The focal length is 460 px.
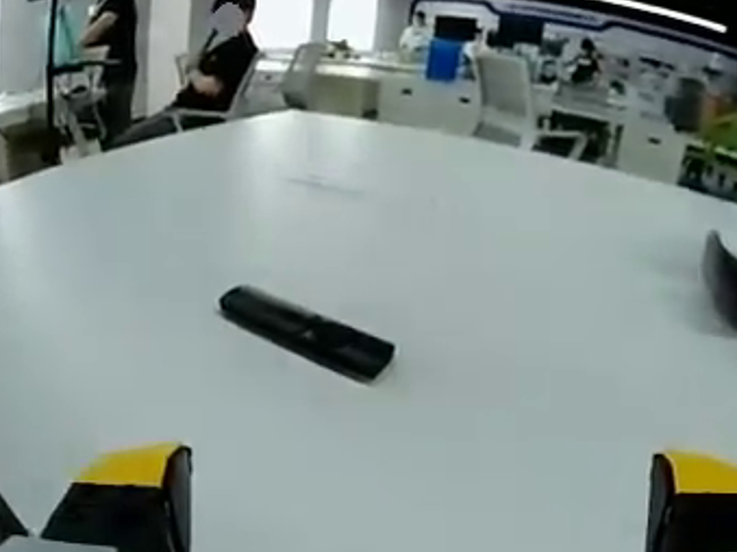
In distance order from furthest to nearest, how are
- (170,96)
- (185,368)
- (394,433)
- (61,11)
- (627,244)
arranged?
(170,96) > (61,11) > (627,244) > (185,368) > (394,433)

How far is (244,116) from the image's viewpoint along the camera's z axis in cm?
223.4

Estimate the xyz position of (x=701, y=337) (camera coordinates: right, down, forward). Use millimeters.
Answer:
(319, 69, 357)

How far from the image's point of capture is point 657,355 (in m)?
0.337

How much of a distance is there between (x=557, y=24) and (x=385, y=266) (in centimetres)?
504.7

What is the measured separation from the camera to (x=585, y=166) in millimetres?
952

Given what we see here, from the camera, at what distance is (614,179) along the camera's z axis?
88.1 cm

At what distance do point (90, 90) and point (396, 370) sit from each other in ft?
7.302

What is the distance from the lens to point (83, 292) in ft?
1.219

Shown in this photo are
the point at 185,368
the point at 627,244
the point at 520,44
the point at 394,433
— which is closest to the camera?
the point at 394,433

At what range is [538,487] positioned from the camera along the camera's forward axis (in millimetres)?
230

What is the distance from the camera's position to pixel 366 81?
117.43 inches

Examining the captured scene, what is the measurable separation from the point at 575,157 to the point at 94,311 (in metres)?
2.198

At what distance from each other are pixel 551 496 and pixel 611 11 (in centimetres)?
539.6

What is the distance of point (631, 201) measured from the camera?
744mm

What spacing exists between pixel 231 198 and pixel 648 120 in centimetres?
244.8

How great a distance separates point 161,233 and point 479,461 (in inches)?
16.60

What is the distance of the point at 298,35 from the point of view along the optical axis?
178.61 inches

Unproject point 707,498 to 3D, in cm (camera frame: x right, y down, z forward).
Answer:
(7.1, 5.1, 7.0)

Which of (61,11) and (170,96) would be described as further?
(170,96)

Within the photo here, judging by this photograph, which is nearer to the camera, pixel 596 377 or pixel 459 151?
pixel 596 377

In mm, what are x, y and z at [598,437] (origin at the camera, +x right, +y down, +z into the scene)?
(148, 111, 261)

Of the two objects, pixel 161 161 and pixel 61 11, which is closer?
pixel 161 161
